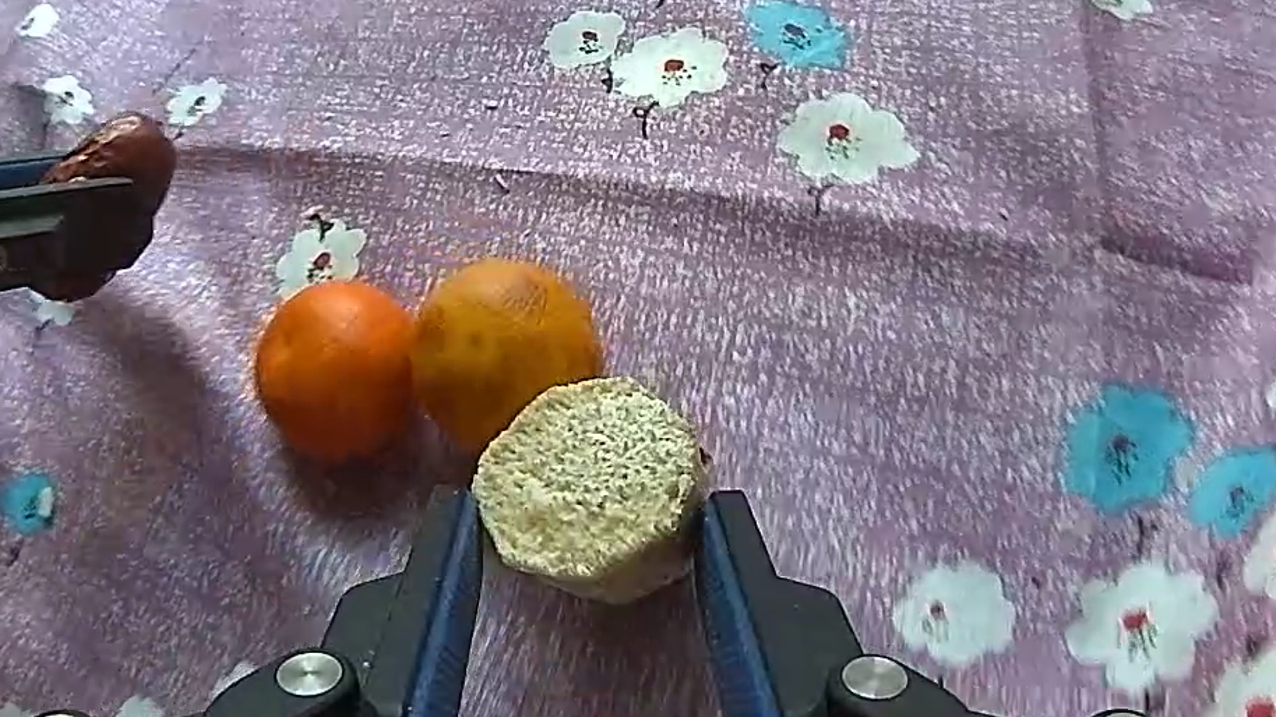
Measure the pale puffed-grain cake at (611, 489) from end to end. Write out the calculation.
Physical span ≈ 3.2 cm
Edge pixels: (478, 462), (700, 507)
Span in the image = √((700 - 478)² + (507 - 462)²) = 227 px
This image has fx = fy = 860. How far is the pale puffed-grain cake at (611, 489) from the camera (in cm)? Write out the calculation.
Distance = focal length × physical span / span in the image = 860 × 3.2 / 227 = 12.1 cm
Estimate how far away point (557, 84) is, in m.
0.19
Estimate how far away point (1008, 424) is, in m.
0.13
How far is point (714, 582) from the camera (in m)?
0.10
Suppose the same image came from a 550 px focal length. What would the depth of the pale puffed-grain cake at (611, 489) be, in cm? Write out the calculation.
Distance = focal length × physical span / span in the image = 550 × 3.2 / 227 = 7.8 cm
